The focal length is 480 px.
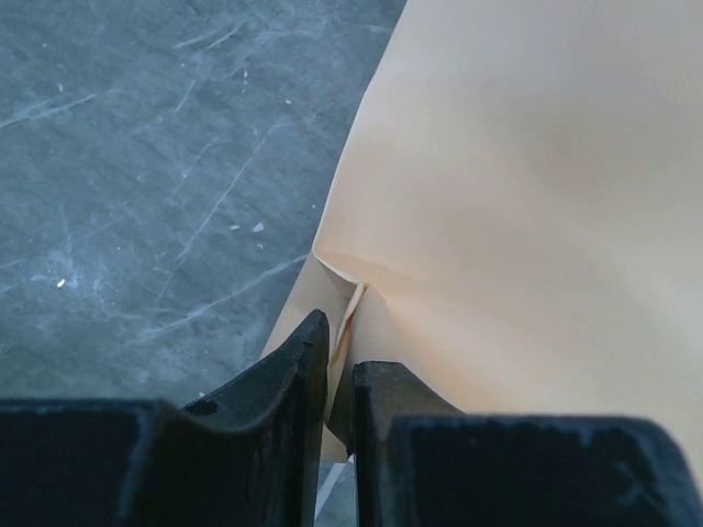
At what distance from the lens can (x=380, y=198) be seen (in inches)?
10.55

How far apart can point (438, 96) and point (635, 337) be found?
7.35 inches

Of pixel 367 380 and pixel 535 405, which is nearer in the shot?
pixel 367 380

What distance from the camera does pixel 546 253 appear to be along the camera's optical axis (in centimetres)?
27.8

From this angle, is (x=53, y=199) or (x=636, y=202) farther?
(x=636, y=202)

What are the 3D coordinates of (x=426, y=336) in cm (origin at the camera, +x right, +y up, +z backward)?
(4.1, -4.0, -25.9)

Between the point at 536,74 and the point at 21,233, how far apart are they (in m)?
0.301

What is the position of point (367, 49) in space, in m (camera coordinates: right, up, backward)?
(0.009, 0.120, -0.265)

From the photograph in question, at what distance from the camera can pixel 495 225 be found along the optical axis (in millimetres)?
274

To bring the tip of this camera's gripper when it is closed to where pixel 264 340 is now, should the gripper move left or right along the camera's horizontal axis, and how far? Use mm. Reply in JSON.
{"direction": "left", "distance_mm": 47}

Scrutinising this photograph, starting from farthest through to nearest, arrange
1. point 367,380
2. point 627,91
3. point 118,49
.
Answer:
point 627,91, point 118,49, point 367,380

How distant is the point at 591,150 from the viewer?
0.277 meters

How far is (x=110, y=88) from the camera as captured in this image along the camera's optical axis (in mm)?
254

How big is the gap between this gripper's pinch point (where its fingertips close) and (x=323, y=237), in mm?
121

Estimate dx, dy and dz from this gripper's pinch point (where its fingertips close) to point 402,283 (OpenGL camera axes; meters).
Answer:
(0.032, 0.007, -0.113)

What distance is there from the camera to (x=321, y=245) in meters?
0.265

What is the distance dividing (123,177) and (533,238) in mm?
234

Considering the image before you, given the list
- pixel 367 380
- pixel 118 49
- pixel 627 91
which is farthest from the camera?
pixel 627 91

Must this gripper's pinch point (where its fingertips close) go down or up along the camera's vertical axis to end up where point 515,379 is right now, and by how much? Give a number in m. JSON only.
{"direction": "down", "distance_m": 0.049}

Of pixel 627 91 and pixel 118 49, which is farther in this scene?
pixel 627 91

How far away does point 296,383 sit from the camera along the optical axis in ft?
0.288

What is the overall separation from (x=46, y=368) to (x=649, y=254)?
357 mm

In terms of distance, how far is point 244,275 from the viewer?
0.271 m

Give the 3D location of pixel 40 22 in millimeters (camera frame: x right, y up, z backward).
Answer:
(-163, 126, -248)

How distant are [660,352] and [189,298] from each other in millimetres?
282

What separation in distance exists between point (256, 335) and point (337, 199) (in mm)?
91

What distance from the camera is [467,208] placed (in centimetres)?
27.2
